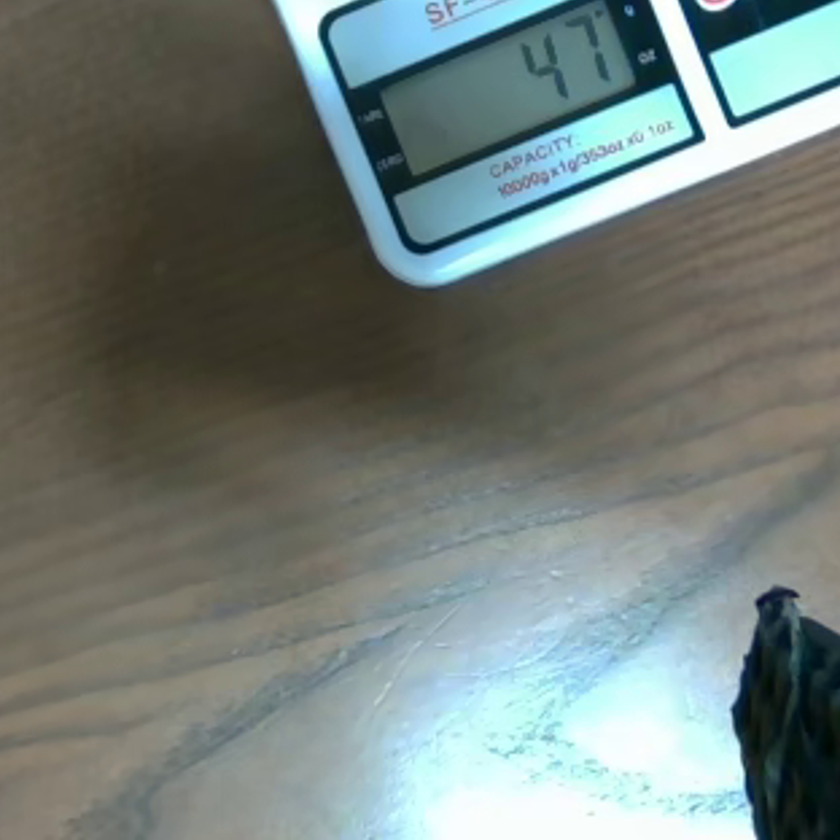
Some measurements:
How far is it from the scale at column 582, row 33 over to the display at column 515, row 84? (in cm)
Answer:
1.8 cm
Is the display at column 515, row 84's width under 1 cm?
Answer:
No
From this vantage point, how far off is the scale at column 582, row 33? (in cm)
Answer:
18.4 cm
